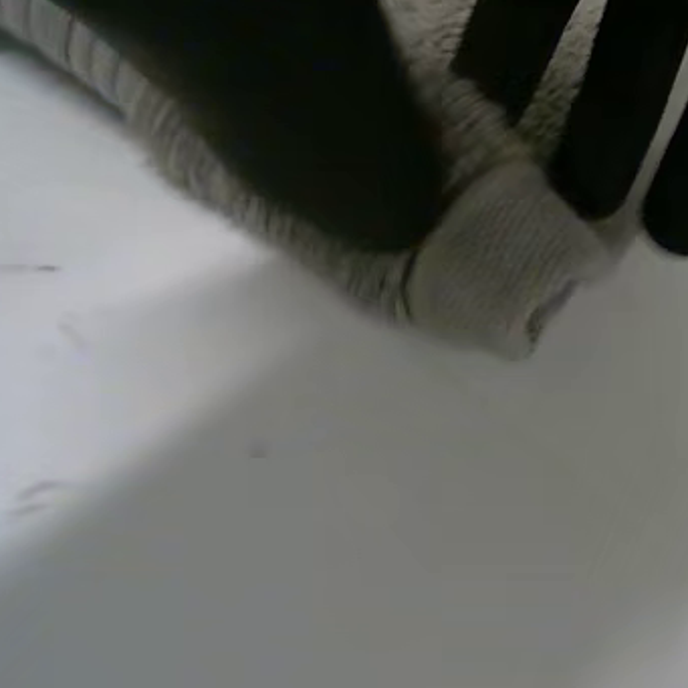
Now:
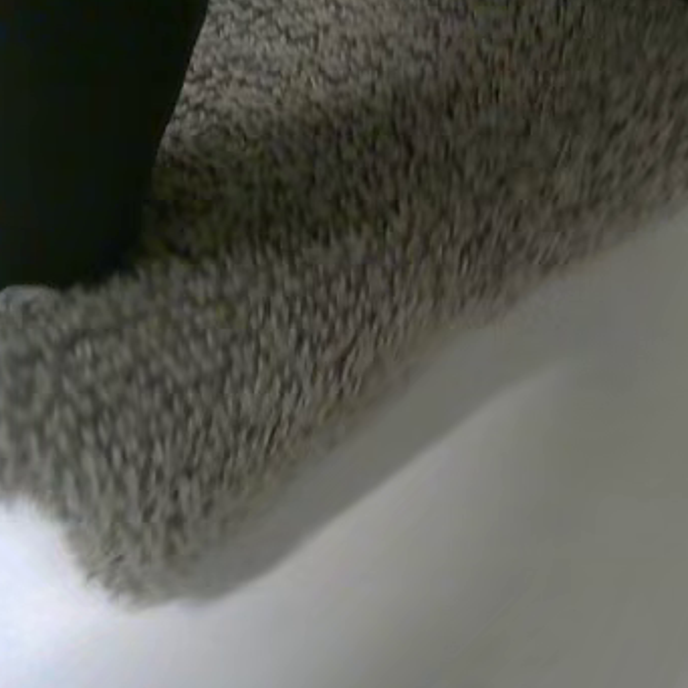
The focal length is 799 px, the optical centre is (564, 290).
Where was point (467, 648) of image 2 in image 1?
out of view
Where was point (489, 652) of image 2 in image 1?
out of view
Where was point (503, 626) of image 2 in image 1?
out of view
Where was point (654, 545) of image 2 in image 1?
out of view
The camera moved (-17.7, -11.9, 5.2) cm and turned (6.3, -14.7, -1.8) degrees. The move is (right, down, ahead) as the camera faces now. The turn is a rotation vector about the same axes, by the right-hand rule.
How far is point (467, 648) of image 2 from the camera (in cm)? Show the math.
Same point in image 1: out of view, so can't triangulate
Estimated depth ≈ 10.5 cm
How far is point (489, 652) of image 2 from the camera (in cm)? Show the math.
Same point in image 1: out of view, so can't triangulate
Estimated depth ≈ 10.6 cm
